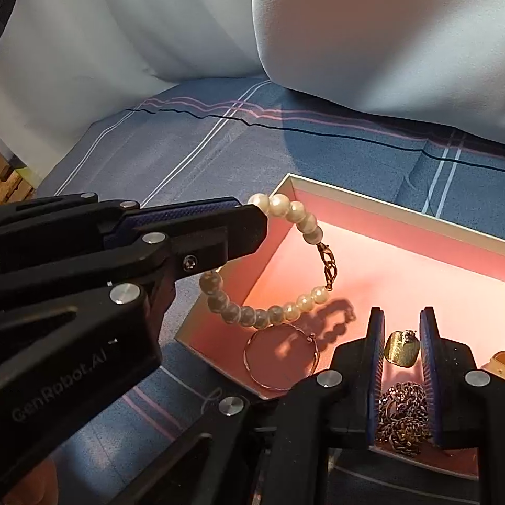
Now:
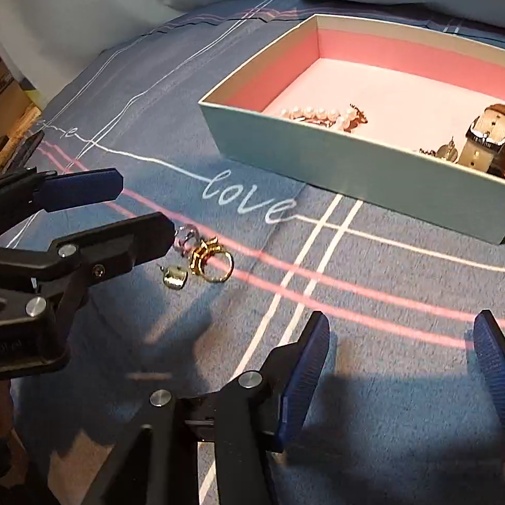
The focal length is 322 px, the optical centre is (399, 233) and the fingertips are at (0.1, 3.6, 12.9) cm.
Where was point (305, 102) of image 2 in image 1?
[287, 295]
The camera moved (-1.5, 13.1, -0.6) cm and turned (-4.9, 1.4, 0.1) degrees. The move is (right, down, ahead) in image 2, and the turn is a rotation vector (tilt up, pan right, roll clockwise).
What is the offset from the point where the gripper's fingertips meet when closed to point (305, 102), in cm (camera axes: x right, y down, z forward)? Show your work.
In image 1: (287, 295)
Lens distortion: too large to triangulate
Depth ≈ 23.4 cm
Right of the camera ≈ -7.4 cm
Down from the camera ≈ -10.4 cm
Offset = (right, down, depth) - fingertips = (-7.4, -10.4, 23.4) - (0.1, 3.6, 12.9) = (-7.5, -14.0, 10.5) cm
Would closing now pinch that exact spot? no
